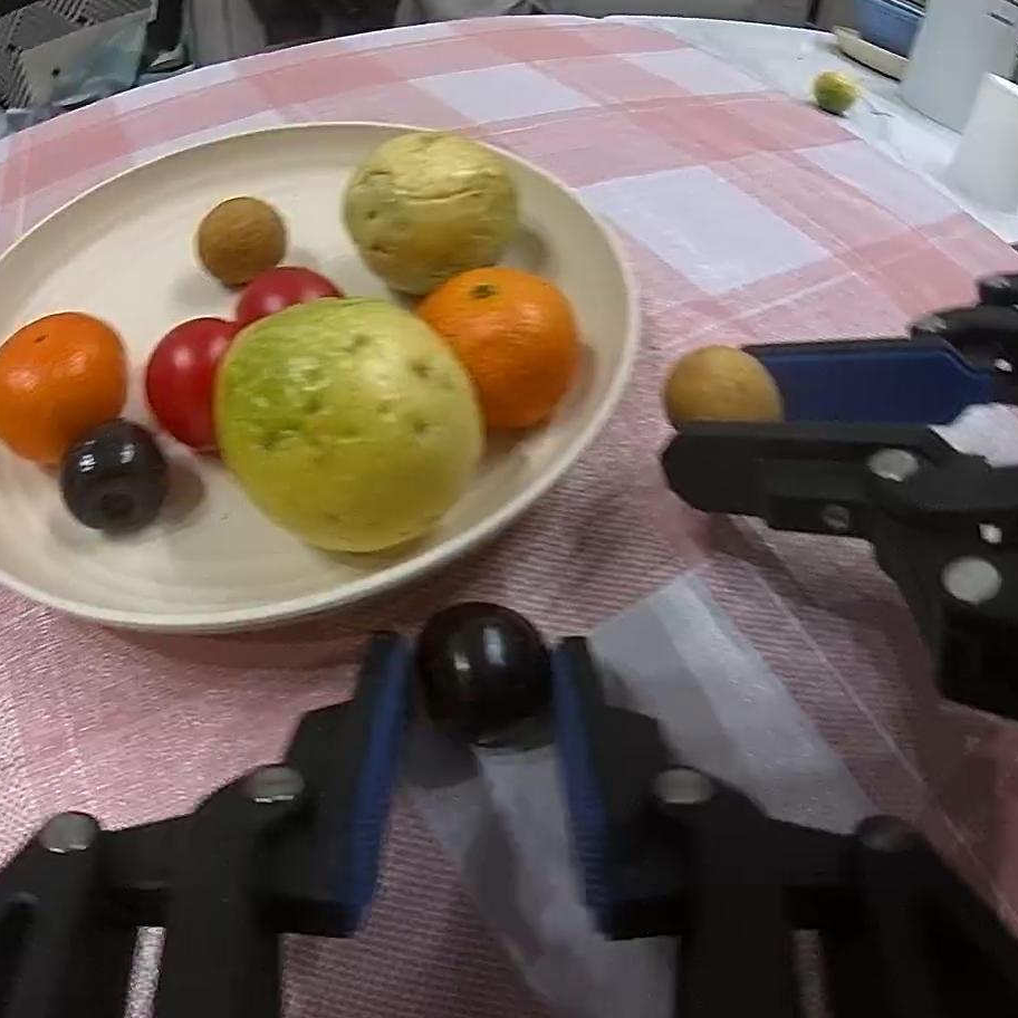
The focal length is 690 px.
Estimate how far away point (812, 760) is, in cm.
11.9
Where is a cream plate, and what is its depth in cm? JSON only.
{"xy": [29, 548], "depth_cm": 13.0}
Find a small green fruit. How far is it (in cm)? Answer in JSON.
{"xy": [835, 93], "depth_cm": 56.0}
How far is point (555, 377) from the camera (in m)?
0.15
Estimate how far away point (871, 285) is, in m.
0.22
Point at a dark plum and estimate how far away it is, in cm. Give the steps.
Location: (481, 682)
Edges: (470, 603), (498, 732)
Apparent span = √((498 − 470)² + (732 − 603)²) = 132 px
Physical span ≈ 2.3 cm
Distance = focal length × physical span / apparent span = 690 × 2.3 / 132 = 12.0 cm
